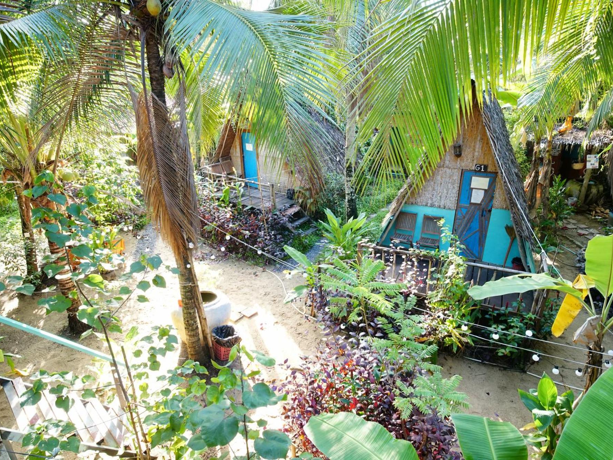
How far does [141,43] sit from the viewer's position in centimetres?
348

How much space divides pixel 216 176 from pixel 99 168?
378 centimetres

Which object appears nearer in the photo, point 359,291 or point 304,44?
point 304,44

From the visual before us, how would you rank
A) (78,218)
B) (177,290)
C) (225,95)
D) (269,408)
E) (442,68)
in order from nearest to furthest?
(442,68) → (78,218) → (225,95) → (269,408) → (177,290)

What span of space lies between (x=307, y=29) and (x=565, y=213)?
9598 millimetres

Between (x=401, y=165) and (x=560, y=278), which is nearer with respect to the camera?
(x=401, y=165)

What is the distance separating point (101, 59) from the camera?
3541 millimetres

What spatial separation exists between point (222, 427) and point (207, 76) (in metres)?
2.30

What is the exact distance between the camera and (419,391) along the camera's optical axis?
9.17ft

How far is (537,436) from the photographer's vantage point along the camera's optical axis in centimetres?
284

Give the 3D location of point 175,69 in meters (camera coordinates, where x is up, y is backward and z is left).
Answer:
(1.86, -4.08, 1.51)

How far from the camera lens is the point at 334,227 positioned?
24.3 ft

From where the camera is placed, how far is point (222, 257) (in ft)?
29.4

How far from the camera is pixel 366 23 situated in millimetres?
5520

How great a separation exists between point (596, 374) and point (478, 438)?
1.30 m

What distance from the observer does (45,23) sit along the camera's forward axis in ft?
9.05

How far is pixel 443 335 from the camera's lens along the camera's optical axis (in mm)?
5048

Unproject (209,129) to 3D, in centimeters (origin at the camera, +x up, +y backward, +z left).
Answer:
(156, -549, 151)

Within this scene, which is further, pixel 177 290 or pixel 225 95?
pixel 177 290

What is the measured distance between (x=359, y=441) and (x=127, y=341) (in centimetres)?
153

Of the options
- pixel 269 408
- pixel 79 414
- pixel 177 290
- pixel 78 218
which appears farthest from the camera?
pixel 177 290

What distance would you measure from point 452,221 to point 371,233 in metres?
2.20

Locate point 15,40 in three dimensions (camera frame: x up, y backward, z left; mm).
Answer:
(1615, -3019, 2478)
